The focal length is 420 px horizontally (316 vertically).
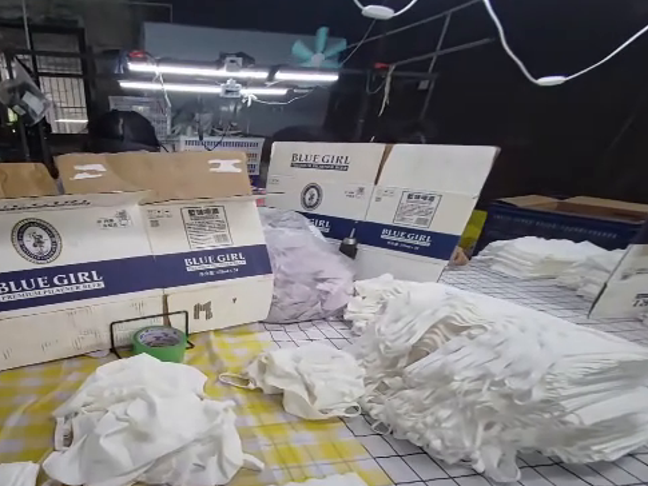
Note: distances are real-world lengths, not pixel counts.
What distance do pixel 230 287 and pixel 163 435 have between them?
45.8 cm

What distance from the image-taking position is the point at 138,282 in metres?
0.71

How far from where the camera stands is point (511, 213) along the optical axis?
2.80 m

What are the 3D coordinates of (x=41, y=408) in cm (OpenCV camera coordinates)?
(-40.0, 30.9, 48.4)

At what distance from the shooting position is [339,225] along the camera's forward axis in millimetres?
1336

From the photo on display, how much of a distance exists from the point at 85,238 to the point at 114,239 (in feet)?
0.16

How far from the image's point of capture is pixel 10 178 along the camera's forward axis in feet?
2.12

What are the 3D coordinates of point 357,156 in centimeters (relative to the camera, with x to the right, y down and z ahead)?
(7.0, -28.8, 129.7)

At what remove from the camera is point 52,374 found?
579 mm

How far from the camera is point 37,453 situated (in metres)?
0.39

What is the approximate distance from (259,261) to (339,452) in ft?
1.70

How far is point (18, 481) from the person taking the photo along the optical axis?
0.32m

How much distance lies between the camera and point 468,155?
1.16 meters

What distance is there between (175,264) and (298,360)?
33.4 centimetres

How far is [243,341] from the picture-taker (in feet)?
2.64

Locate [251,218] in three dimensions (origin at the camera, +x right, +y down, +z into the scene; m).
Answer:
(-0.147, -0.067, 0.899)
